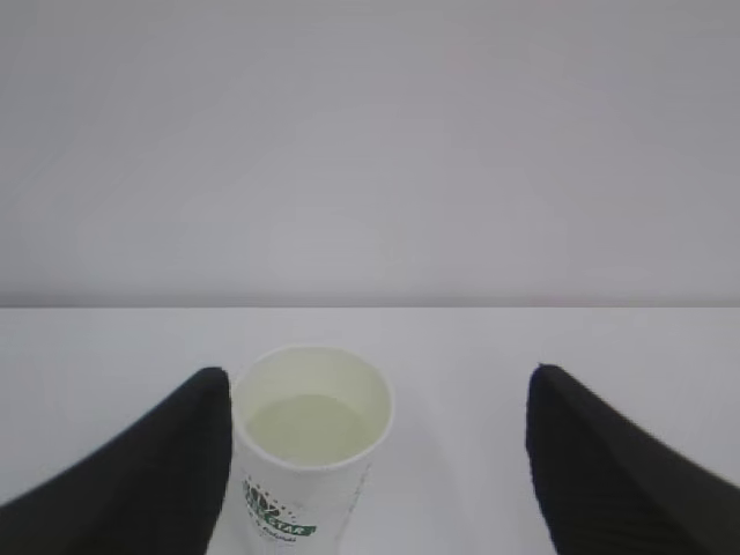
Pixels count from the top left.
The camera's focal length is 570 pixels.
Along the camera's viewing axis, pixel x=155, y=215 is 48 cm out.
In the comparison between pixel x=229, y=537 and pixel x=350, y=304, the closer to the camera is pixel x=229, y=537.
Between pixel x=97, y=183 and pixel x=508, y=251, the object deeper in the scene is pixel x=508, y=251.
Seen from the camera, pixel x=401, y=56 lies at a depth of 44 cm.
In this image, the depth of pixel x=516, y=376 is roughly 51 cm.
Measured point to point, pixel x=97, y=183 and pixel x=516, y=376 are 38 cm apart.
